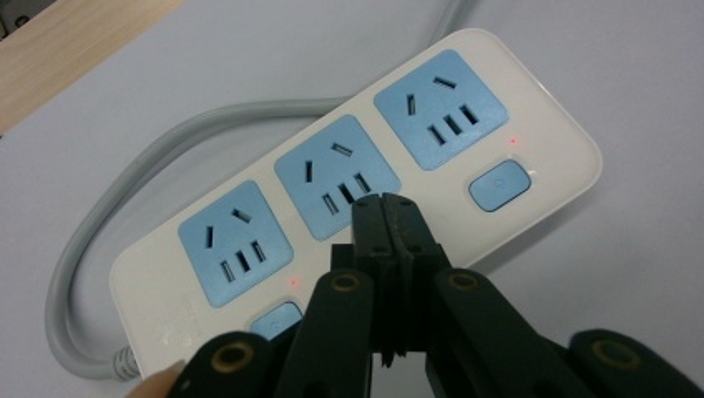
the surface at [445, 271] distance from the surface at [186, 357] (centimetres): 9
the surface at [186, 357] depth (from camera) (centimetres): 12
distance camera to the surface at [349, 292] (centimetres): 7
viewer distance to the surface at [694, 165] (centimetres): 13
closest between the surface at [475, 121] and the surface at [445, 271]: surface at [445, 271]
direct distance the surface at [475, 121]–the surface at [694, 165] (centimetres): 9
